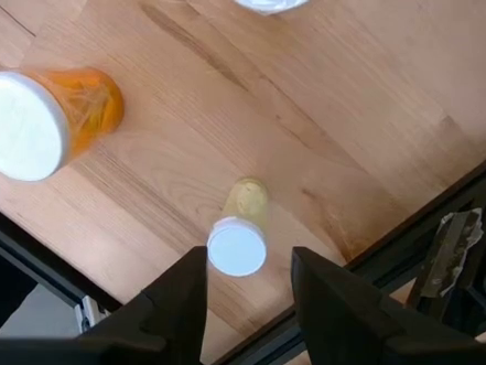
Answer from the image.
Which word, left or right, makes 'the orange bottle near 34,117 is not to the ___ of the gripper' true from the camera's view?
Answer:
right
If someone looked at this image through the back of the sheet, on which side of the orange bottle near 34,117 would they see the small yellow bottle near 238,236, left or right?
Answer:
left
